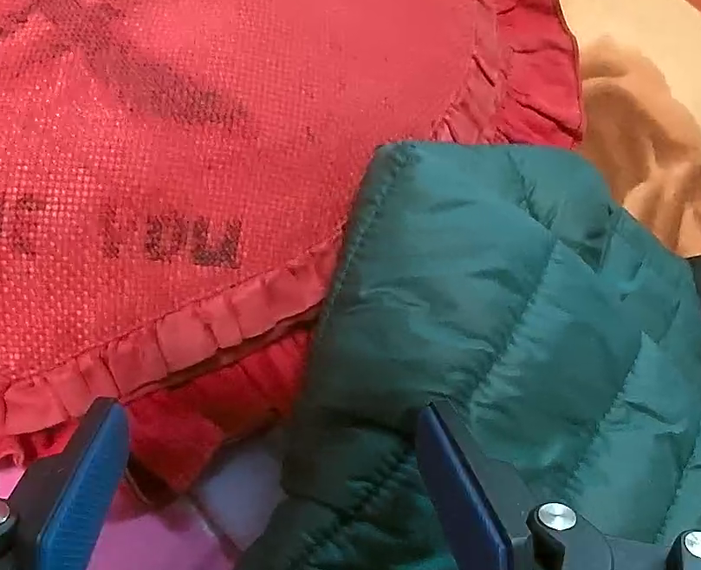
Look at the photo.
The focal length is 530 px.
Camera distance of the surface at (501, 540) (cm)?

7.4

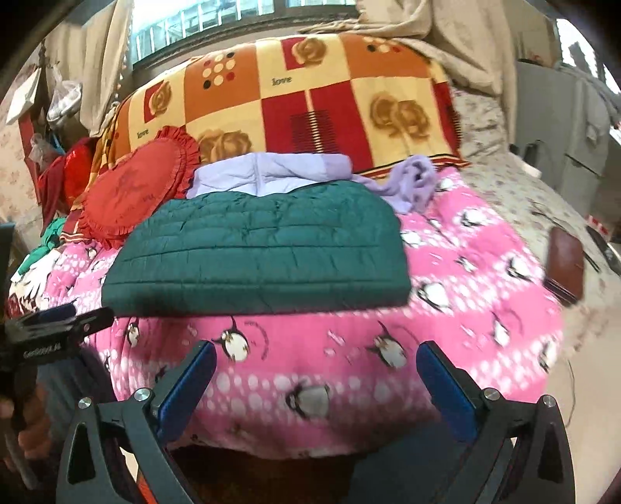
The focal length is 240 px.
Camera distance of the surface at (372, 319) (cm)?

28.8

